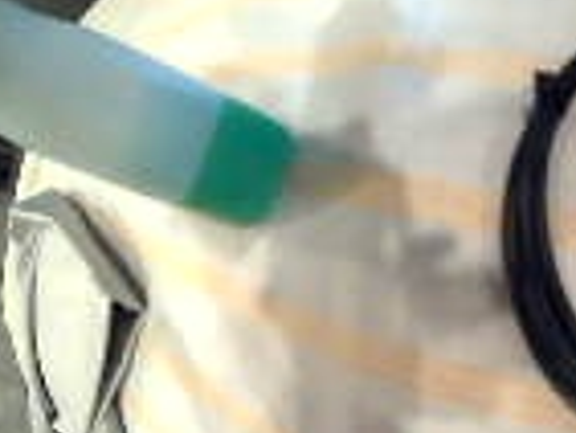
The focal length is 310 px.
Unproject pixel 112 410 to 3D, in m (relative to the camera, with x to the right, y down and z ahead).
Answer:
(-0.153, 0.164, 0.217)

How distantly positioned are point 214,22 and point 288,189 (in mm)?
171

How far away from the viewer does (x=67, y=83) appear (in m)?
0.076

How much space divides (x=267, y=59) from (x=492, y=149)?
0.453 feet

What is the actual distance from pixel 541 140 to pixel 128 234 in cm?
26.2

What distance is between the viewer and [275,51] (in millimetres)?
174

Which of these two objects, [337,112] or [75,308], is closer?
[337,112]

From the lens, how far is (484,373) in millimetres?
90

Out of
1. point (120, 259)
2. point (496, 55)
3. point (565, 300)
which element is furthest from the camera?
point (120, 259)

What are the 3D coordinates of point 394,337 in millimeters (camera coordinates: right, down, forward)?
(40, 47, 111)

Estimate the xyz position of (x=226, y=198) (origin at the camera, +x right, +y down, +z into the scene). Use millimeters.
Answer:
(-27, -8, 137)

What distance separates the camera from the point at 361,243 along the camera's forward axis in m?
0.126

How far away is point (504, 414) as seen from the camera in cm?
8.2

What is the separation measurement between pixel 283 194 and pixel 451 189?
0.256 ft

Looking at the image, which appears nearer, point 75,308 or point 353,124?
point 353,124

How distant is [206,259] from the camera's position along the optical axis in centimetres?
17.6

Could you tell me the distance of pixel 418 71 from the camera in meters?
0.121

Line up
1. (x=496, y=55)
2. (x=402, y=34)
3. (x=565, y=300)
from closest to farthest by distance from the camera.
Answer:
(x=565, y=300)
(x=496, y=55)
(x=402, y=34)

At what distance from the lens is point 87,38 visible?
0.080m

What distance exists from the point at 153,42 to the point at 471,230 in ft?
1.092

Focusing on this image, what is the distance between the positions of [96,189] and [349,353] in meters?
0.282

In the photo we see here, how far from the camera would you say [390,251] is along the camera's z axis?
118 millimetres

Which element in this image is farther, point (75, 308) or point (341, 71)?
point (75, 308)
